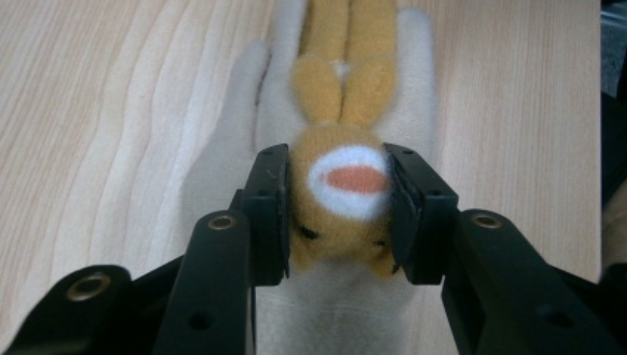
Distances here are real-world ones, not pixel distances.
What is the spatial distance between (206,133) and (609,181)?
259 millimetres

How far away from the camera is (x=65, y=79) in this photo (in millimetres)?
164

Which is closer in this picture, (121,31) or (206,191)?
(206,191)

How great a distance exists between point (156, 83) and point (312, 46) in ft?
0.325

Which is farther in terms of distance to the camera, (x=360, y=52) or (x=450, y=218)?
(x=360, y=52)

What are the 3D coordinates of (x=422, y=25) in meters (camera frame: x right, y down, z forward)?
(0.041, -0.056, 0.118)

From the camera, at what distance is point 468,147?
6.40 inches

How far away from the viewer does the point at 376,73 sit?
0.324 ft

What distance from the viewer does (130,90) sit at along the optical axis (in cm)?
16.3

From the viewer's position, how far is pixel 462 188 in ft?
0.516

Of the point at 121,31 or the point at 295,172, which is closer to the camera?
the point at 295,172

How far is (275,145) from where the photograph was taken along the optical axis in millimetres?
96

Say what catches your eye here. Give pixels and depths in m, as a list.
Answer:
- pale cloth (222, 148): 0.135 m
- soft yellow toy animal (343, 190): 0.076 m

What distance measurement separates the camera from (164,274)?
68 millimetres

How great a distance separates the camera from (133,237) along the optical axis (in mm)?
146

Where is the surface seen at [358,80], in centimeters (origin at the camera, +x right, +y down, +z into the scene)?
(1.4, -3.0, 9.8)

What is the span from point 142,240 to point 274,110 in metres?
0.094

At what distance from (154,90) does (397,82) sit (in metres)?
0.125
